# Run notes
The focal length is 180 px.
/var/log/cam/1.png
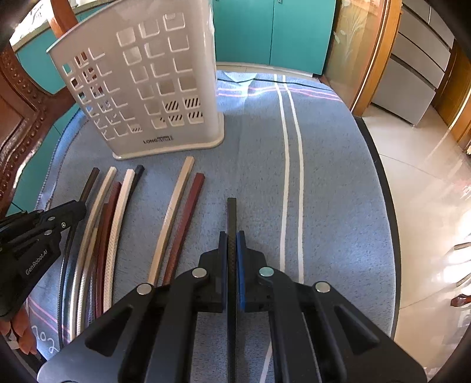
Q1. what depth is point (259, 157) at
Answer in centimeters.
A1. 16.7

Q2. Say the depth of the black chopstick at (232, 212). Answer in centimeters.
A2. 13.9

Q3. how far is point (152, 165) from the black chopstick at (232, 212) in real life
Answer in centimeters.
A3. 10.0

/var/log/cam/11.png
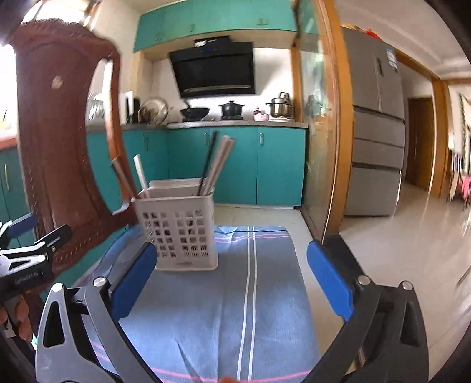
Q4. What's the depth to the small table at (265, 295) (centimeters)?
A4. 25.4

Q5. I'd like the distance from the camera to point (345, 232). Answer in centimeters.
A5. 120.2

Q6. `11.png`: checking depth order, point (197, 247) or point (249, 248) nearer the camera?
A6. point (197, 247)

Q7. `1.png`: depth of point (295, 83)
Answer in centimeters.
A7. 22.6

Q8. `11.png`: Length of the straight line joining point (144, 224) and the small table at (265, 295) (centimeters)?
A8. 23.7

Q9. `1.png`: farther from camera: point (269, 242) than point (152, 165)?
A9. no

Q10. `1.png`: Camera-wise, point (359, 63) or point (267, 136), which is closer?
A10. point (267, 136)

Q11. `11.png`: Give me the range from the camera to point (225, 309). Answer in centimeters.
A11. 23.3

